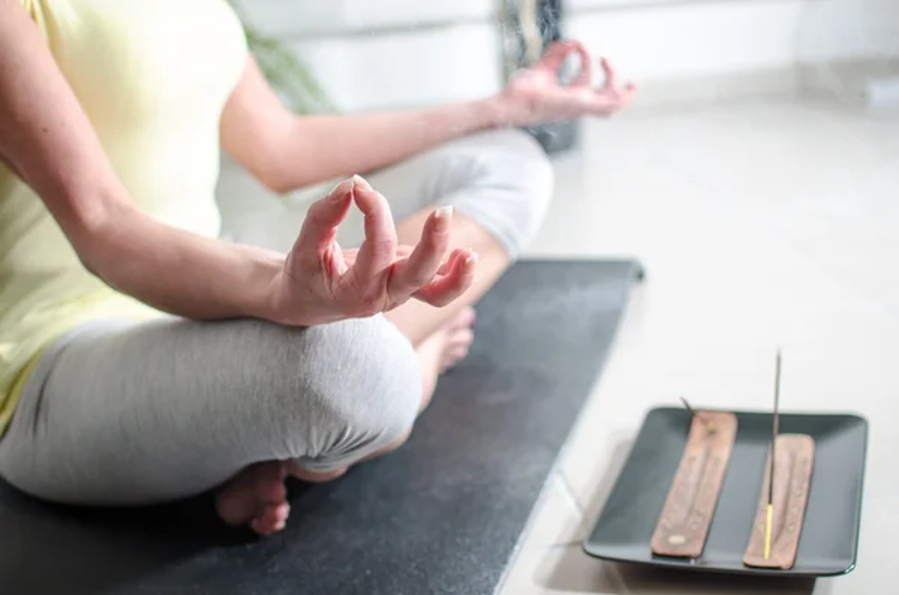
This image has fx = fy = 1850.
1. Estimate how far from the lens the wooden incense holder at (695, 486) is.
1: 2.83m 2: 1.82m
2
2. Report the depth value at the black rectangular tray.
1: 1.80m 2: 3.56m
1
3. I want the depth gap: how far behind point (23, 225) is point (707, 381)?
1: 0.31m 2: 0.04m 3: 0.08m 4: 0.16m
1
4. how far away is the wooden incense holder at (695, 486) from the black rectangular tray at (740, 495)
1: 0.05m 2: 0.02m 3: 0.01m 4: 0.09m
1
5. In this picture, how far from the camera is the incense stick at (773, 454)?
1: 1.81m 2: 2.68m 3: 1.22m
1
